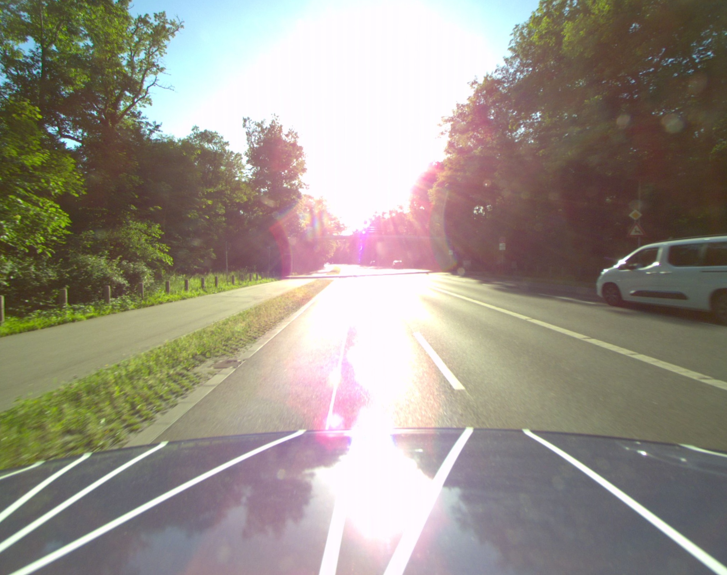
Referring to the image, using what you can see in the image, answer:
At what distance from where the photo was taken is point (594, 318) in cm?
848

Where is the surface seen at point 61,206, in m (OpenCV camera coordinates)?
(-14.49, -3.90, 15.17)

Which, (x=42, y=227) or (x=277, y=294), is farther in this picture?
(x=277, y=294)

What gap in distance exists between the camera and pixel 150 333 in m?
8.15

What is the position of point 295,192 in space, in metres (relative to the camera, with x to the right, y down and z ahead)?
(-9.44, -13.10, 43.96)

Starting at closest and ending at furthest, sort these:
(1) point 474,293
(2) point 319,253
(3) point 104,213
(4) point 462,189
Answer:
(1) point 474,293, (3) point 104,213, (4) point 462,189, (2) point 319,253

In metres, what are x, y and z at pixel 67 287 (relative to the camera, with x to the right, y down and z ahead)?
(-9.27, -0.01, 10.07)

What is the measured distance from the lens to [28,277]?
9461mm

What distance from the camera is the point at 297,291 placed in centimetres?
1845

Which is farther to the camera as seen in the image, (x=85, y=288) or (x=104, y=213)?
(x=104, y=213)

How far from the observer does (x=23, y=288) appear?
901 cm

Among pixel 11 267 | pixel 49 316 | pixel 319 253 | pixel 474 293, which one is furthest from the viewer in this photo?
pixel 319 253

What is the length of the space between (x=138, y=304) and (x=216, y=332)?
6056 mm

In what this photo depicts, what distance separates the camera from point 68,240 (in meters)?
12.3

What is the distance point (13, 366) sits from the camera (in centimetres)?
559

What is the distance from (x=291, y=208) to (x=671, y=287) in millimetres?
45357

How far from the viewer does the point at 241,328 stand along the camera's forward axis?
8404 millimetres

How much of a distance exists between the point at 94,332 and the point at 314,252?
64370 millimetres

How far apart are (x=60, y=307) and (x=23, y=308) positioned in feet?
3.29

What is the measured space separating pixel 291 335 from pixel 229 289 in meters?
13.6

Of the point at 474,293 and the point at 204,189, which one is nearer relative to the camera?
the point at 474,293

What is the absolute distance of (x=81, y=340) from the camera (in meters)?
7.47

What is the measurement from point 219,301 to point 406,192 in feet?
181
